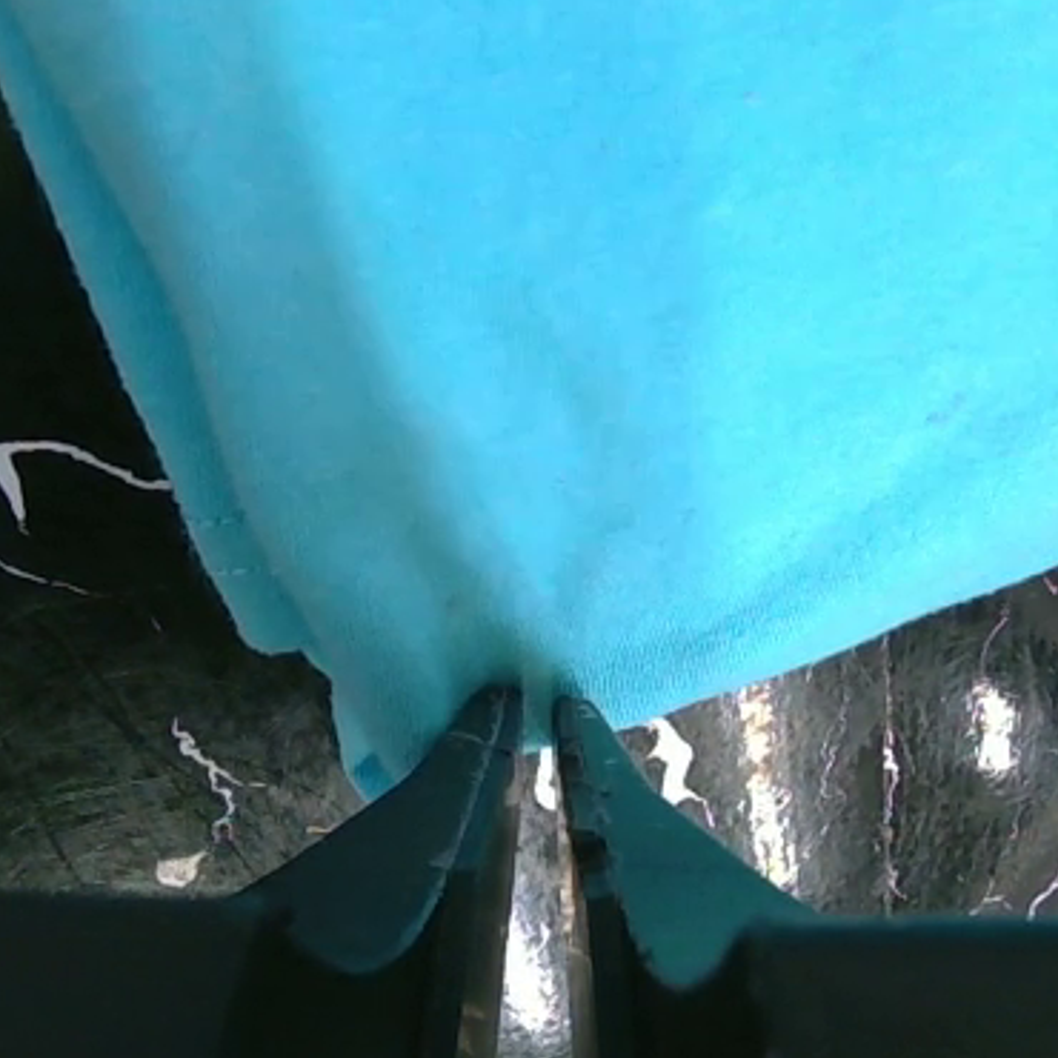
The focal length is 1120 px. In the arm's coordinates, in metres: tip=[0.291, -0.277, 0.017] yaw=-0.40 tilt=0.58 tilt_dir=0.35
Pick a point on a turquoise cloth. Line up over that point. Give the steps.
Turquoise cloth: pixel (636, 293)
Where the gripper would land: (527, 726)
Error right in the image ≈ 0.010 m
Error up in the image ≈ 0.058 m
Image right, in the arm's axes = (cos(yaw), sin(yaw)) = (cos(-0.40), sin(-0.40)) = (0.921, -0.389)
Image up, in the arm's axes = (-sin(yaw), cos(yaw)) = (0.389, 0.921)
Move = error right × image right + error up × image up = 0.010 × (0.921, -0.389) + 0.058 × (0.389, 0.921) = (0.032, 0.050) m
New position = tip + move = (0.291, -0.277) + (0.032, 0.050) = (0.323, -0.227) m
Length of the move = √(0.032² + 0.050²) = 0.059 m
Lined up already (within 0.02 m)? 0.059 ≥ 0.02, so no
